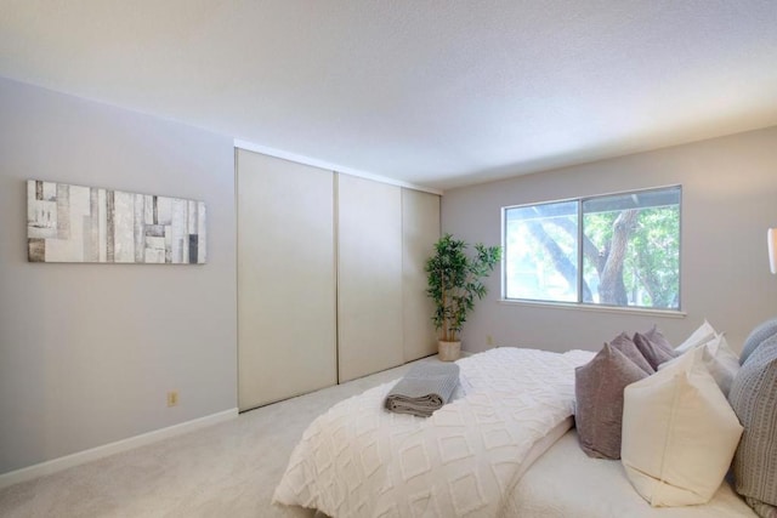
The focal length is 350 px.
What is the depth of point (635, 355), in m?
1.596
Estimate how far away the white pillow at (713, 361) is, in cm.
140.1
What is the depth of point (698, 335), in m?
1.973
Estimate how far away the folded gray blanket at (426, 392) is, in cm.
170.2
